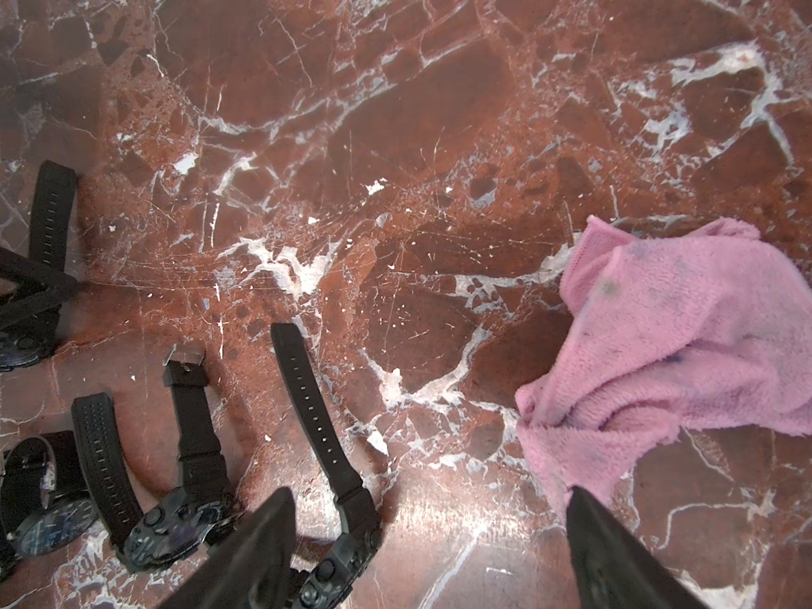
Operator: Camera view: the black watch @ (x=48, y=512) left or right of the gripper?
Robot: left
Operator: please estimate depth for the pink cloth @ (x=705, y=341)
(in cm)
Robot: 17.9
Operator: Find the left/right offset of the pink cloth relative to the tips of the gripper. (in cm) Count left as positive.
Robot: -14.4
Operator: What is the projected distance from the fingertips to the black watch @ (x=48, y=512) along the approach direction? (in cm)
Robot: 7.7
Operator: In the image, to point at the black watch @ (x=48, y=512), up or down for the end effector?
Robot: down
